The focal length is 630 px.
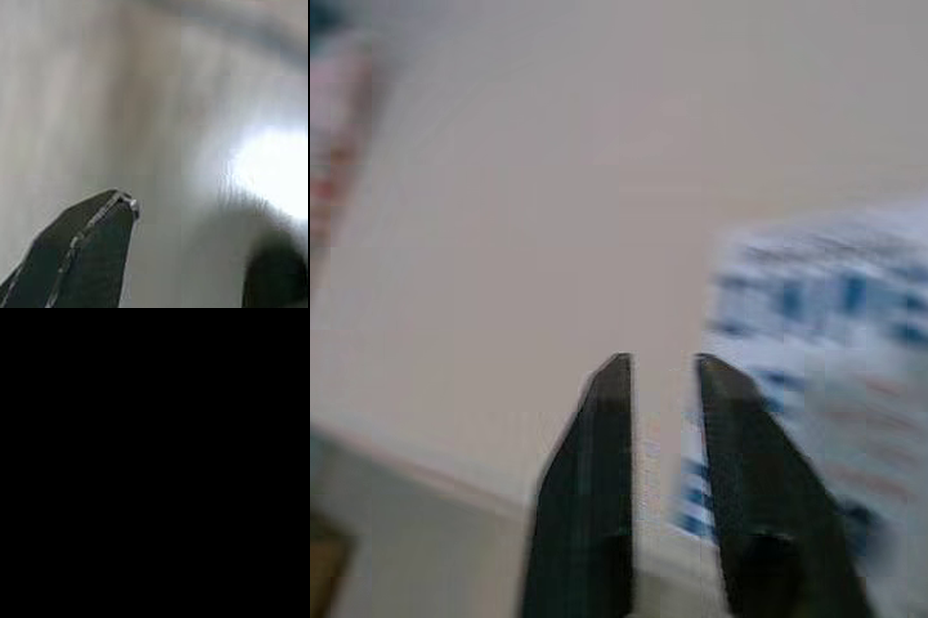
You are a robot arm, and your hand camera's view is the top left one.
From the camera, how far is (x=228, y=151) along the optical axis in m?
0.632

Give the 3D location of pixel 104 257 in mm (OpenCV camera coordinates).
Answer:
(-7, 15, 97)

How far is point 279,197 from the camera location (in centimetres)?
62.7

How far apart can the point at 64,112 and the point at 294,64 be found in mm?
233

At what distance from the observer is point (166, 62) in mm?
626

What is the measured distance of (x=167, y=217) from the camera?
0.641 m

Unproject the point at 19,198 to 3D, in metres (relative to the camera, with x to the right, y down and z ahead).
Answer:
(-0.129, 0.044, 0.658)

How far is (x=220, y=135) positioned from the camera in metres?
0.633

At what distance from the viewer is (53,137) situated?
2.137ft

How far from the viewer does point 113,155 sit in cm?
64.5

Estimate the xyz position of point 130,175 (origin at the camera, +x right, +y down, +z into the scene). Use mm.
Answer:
(-21, 22, 645)

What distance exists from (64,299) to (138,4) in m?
0.572

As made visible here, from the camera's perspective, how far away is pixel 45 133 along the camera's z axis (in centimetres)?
65.2

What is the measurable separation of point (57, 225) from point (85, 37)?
1.832 ft

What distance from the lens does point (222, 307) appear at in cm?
63.7
